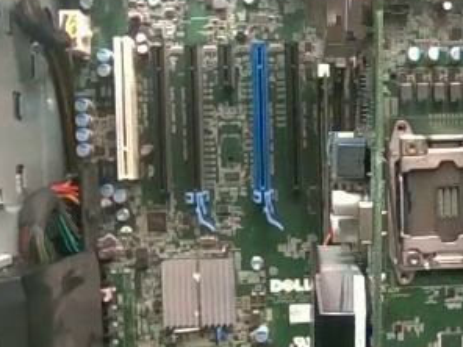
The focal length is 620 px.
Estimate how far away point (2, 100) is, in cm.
30.5
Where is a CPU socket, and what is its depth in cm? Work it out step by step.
Location: (446, 177)
Opposite edges: (447, 135), (449, 270)
Apparent size = sqrt((449 - 447)^2 + (270 - 135)^2) = 135 px
Actual size ≈ 8.4 cm
Distance = focal length * actual size / apparent size = 620 * 8.4 / 135 = 38.6 cm
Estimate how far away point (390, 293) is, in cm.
39.1
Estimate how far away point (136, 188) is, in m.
0.38
